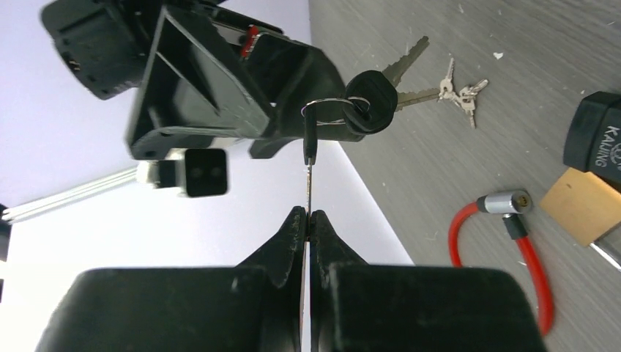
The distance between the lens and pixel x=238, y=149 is 38.0 in.
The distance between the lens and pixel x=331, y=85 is 7.7 in.
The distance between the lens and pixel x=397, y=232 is 28.7 in.
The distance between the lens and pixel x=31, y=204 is 35.2 in.
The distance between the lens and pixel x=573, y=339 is 13.4 in.
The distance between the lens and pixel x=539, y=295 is 13.7 in.
